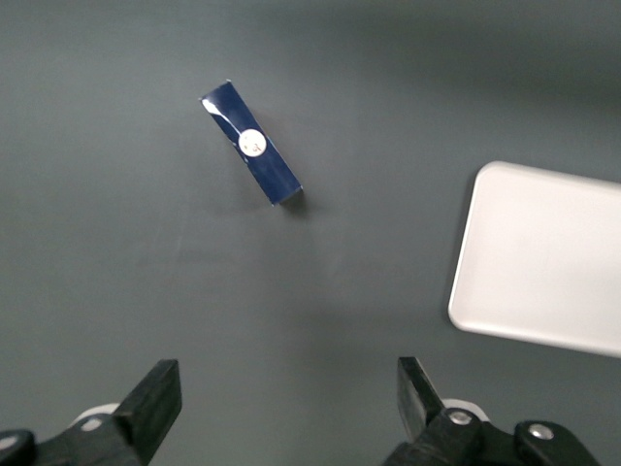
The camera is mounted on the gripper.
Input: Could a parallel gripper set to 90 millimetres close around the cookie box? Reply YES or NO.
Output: YES.
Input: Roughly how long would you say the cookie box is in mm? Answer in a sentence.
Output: The physical length of the cookie box comes to roughly 156 millimetres.
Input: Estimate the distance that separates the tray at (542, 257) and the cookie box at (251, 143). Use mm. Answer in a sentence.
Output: In the real scene, the tray and the cookie box are separated by 493 millimetres, point to point.
